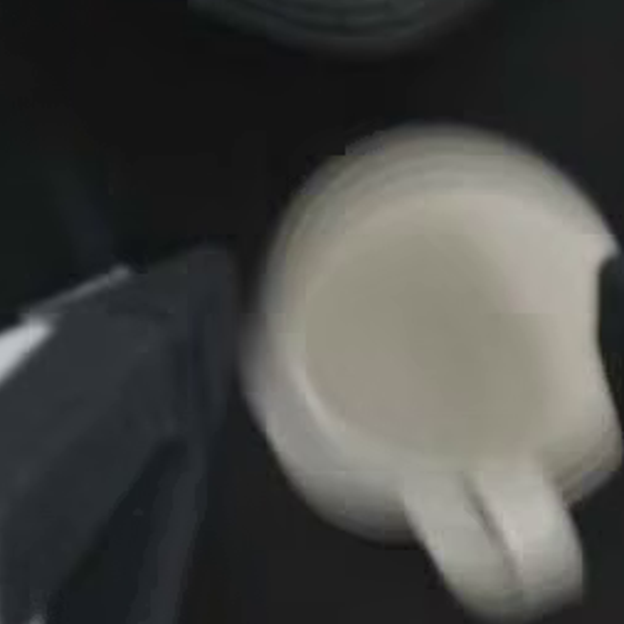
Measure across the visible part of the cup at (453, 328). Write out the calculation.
Physical size: about 11.7 cm
Edge pixels: (389, 538), (510, 144)
Size in pixels = sqrt((510 - 389)^2 + (538 - 144)^2) = 412 px
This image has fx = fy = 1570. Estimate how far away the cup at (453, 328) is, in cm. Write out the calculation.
Depth = focal length * physical size / size in pixels = 1570 * 11.7 / 412 = 44.6 cm
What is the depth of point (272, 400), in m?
0.402
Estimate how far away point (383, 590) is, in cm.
40.0
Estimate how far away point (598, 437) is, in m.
0.423
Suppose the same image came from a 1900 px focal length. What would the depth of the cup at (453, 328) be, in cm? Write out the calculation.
Depth = focal length * physical size / size in pixels = 1900 * 11.7 / 412 = 54.0 cm
